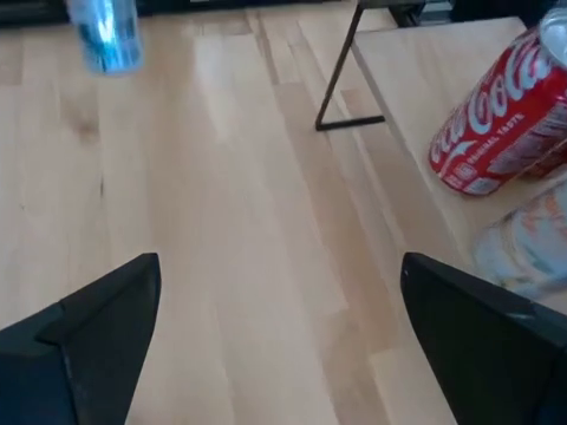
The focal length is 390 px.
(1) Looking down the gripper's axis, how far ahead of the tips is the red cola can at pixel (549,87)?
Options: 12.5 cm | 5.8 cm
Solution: 12.5 cm
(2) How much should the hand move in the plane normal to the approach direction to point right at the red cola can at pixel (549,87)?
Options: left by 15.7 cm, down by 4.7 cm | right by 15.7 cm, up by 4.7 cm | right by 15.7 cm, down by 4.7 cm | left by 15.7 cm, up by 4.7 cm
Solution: right by 15.7 cm, up by 4.7 cm
